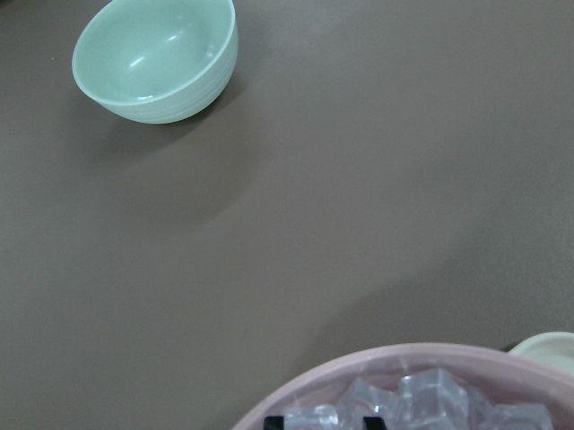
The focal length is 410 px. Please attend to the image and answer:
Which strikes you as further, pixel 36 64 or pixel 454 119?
pixel 36 64

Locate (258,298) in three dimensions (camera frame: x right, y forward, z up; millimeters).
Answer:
(-19, 272, -56)

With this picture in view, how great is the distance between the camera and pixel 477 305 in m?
0.24

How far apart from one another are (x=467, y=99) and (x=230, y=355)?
0.24 metres

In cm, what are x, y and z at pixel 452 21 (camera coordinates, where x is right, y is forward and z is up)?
(13.4, 33.8, 15.7)

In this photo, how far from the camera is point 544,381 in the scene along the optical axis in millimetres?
162

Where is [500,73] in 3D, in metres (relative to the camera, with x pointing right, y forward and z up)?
(0.158, 0.307, 0.105)

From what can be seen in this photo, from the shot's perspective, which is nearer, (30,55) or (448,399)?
(448,399)

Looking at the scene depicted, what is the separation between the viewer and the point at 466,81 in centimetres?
31.0

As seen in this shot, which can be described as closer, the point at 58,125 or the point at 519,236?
the point at 519,236

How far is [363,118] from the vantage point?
315 mm

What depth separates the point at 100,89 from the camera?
1.091 feet

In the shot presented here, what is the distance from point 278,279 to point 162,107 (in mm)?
147

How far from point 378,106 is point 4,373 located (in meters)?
0.33

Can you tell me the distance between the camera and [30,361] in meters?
0.29

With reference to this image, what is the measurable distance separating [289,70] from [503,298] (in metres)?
0.24

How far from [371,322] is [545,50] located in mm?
242

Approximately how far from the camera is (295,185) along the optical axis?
302 millimetres

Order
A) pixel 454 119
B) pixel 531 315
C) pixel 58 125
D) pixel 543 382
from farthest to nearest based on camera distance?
pixel 58 125 > pixel 454 119 > pixel 531 315 > pixel 543 382

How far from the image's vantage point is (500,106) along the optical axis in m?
0.30

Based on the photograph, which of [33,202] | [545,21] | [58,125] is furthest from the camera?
[58,125]

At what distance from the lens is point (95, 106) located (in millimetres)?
380
